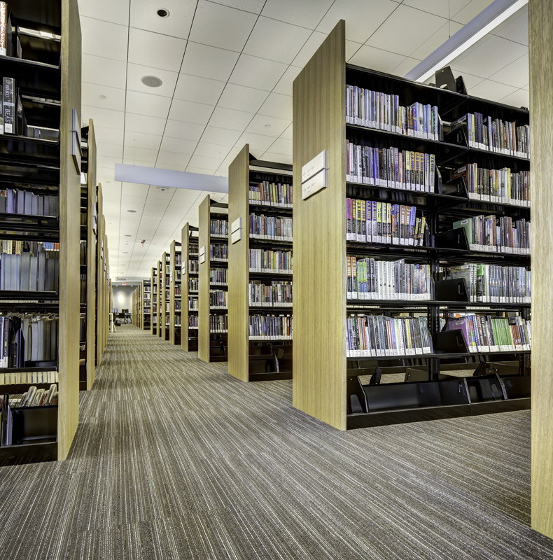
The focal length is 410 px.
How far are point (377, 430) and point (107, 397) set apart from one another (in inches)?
97.4

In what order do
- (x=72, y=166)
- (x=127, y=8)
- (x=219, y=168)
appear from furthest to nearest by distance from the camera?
(x=219, y=168) > (x=127, y=8) > (x=72, y=166)

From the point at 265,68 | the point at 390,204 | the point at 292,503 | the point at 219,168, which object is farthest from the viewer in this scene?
the point at 219,168

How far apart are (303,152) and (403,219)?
0.95 meters

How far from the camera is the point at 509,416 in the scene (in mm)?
3066

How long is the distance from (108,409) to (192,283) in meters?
4.91

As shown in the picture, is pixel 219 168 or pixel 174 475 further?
pixel 219 168

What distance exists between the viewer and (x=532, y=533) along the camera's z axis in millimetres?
1445

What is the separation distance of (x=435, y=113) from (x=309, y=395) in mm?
2387

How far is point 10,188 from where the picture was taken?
8.87 feet

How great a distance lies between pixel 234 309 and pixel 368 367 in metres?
1.81

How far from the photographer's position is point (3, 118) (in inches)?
83.3

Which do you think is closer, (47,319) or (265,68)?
(47,319)

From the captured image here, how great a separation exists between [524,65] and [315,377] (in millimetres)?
4191

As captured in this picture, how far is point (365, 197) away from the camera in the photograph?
329 cm

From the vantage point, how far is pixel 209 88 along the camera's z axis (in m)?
4.99

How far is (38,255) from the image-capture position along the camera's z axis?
2.34 m

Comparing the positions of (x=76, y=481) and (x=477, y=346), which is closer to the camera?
(x=76, y=481)

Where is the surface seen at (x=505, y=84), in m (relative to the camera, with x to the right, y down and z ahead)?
(2.74, -2.34, 4.93)

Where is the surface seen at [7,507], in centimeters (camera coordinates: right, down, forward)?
(-109, 92, 166)

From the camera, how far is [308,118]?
322 cm

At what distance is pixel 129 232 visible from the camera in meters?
13.7

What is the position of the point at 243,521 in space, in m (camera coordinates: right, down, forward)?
(-0.12, 0.90, 1.54)
